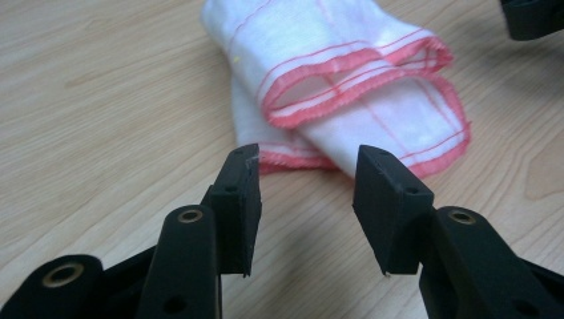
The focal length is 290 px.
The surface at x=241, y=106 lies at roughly 16 cm from the camera.
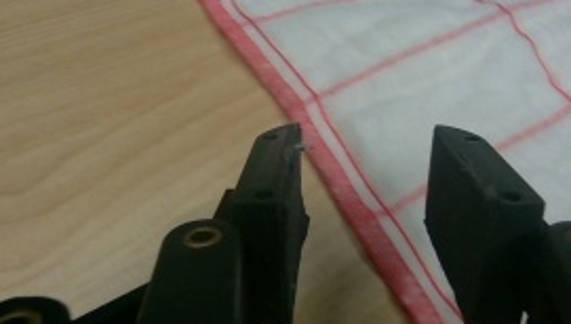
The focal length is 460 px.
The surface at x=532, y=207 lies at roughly 7 cm from the camera.
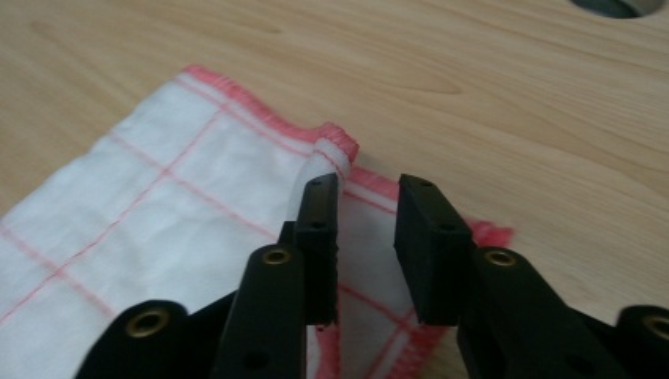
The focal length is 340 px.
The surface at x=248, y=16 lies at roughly 19 cm from the camera.
